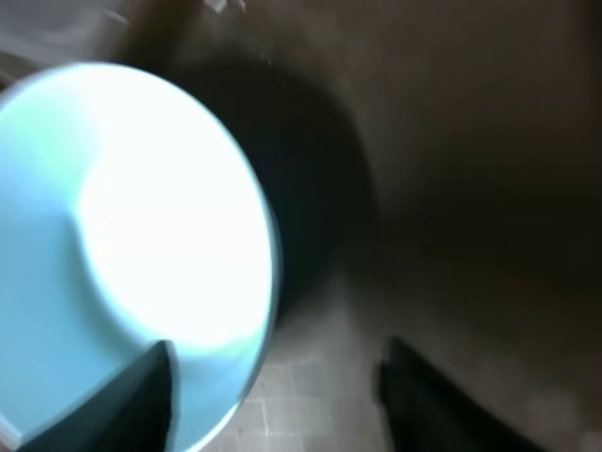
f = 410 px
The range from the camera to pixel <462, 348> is 0.136 meters.
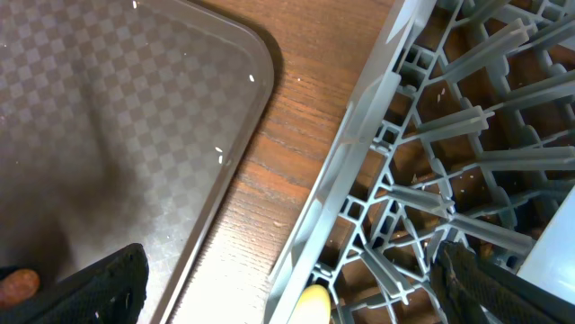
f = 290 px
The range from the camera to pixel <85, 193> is 0.261 meters.
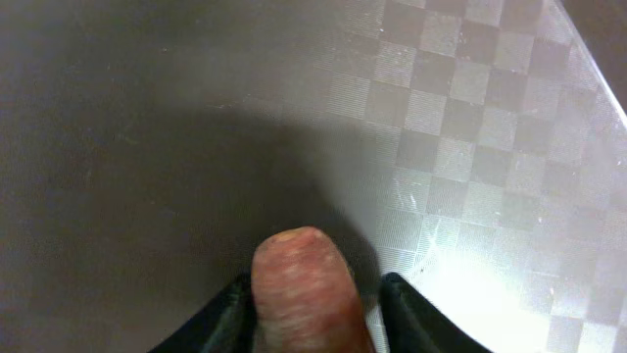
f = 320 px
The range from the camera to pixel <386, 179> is 0.099 meters.
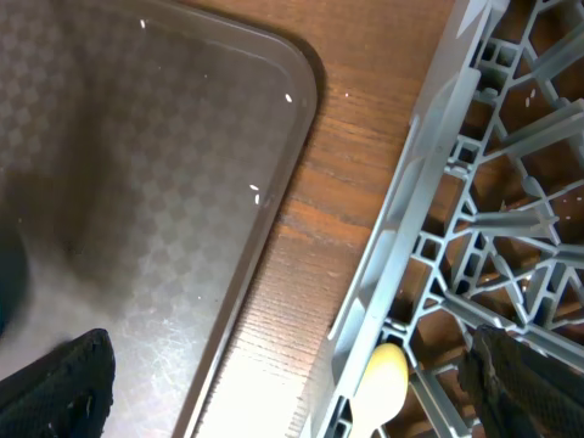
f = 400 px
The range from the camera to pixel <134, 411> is 0.289 meters.
